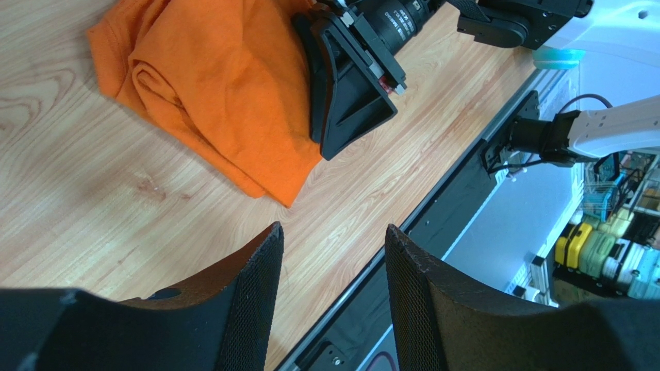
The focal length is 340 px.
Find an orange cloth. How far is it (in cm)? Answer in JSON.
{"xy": [200, 62], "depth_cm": 26.7}
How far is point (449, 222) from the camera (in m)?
0.597
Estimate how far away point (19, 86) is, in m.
0.221
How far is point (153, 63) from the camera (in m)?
0.241
